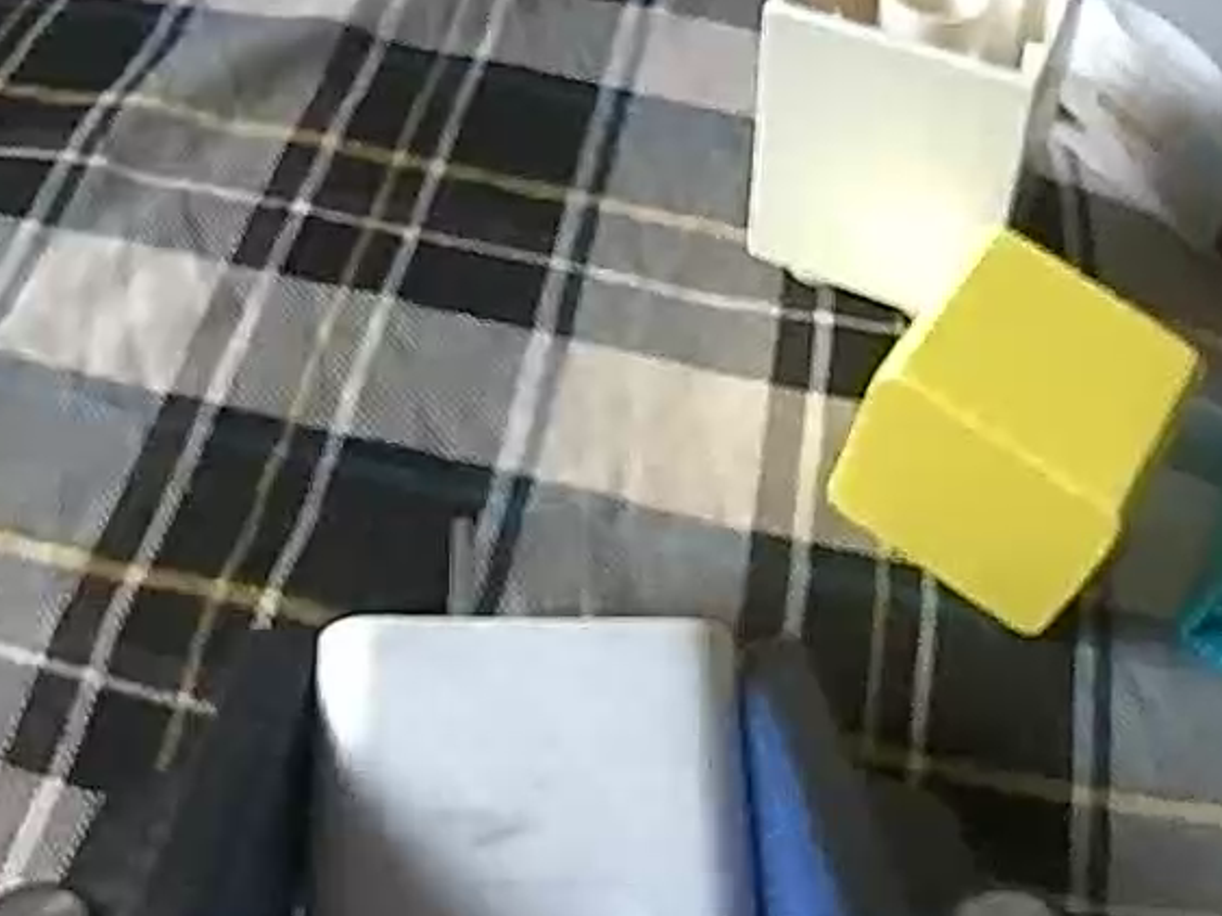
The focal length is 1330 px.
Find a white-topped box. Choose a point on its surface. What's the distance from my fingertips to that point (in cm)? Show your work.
Where the fingertips would meet: pixel (519, 687), depth ≈ 13.1 cm
White-topped box: pixel (904, 98), depth ≈ 14.1 cm
Forward = object depth - fingertip depth = 14.1 - 13.1 = 1.0 cm
Right of the fingertips ≈ 4.3 cm
Down from the fingertips ≈ -6.2 cm
Straight-line distance = sqrt(forward^2 + right^2 + down^2) = sqrt(1.0^2 + 4.3^2 + (-6.2)^2) = 7.6 cm
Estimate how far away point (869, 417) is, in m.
0.13
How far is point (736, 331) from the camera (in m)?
0.16
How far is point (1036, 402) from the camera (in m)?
0.12
